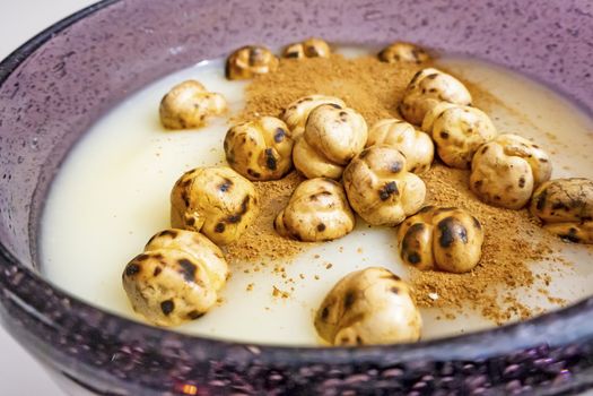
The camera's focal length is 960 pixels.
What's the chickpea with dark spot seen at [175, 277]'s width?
1.0 centimetres
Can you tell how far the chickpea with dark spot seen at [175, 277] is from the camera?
9.2 centimetres
